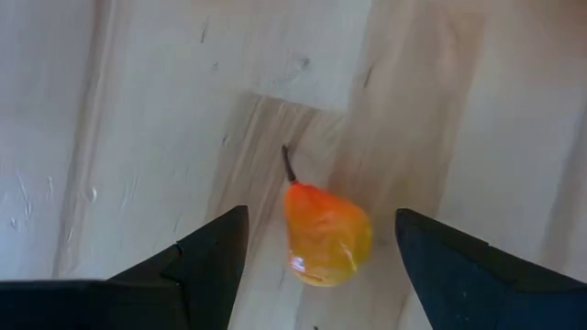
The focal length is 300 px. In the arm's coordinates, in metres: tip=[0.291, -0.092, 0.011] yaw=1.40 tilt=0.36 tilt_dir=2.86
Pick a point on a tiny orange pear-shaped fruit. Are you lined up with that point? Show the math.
Tiny orange pear-shaped fruit: at (326, 233)
Going straight down, the gripper lands at: (323, 219)
Gap right in the image ≈ -0.002 m
Gap up in the image ≈ -0.001 m
Image right, in the arm's axes = (cos(yaw), sin(yaw)) = (cos(1.40), sin(1.40)) = (0.170, 0.985)
Image up, in the arm's axes = (-sin(yaw), cos(yaw)) = (-0.985, 0.170)
Move = gap right * image right + gap up * image up = -0.002 * (0.170, 0.985) + (-0.001) * (-0.985, 0.170) = (0.001, -0.002) m
Target = tip + move = (0.291, -0.092) + (0.001, -0.002) = (0.292, -0.094) m
Distance to move = sqrt(0.001^2 + (-0.002)^2) = 0.002 m
Lined up (within 0.02 m)? 0.002 < 0.02, so yes
